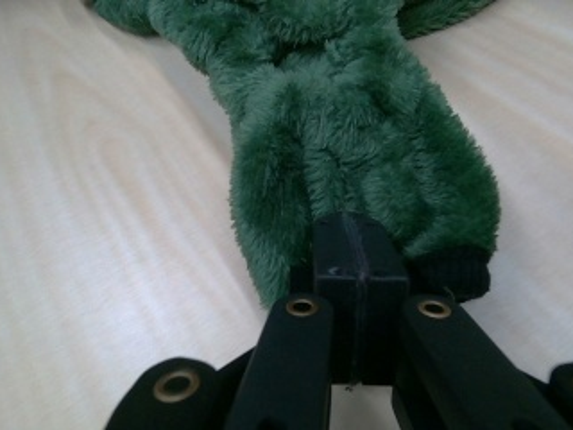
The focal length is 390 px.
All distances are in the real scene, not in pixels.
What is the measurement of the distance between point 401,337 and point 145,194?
0.106 meters

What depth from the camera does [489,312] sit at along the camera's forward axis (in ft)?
0.340

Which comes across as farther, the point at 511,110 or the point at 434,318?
the point at 511,110

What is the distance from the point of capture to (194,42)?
14.1cm

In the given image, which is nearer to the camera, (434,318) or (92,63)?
(434,318)

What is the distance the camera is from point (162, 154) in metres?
0.148

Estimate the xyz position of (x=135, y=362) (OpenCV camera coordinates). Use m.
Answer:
(-0.045, 0.044, 0.117)

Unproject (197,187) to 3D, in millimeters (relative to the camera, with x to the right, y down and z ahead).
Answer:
(-31, -10, 139)

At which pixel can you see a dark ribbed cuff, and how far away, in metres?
(453,269), 0.083 metres

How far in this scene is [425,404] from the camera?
6.4cm

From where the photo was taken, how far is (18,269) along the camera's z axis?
0.138m

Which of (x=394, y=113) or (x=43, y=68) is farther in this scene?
(x=43, y=68)

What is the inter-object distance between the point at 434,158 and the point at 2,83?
0.194 metres

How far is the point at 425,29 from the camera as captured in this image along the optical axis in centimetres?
14.9

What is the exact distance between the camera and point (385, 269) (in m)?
0.075

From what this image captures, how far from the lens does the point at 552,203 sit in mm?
112

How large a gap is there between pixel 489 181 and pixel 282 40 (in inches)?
3.48
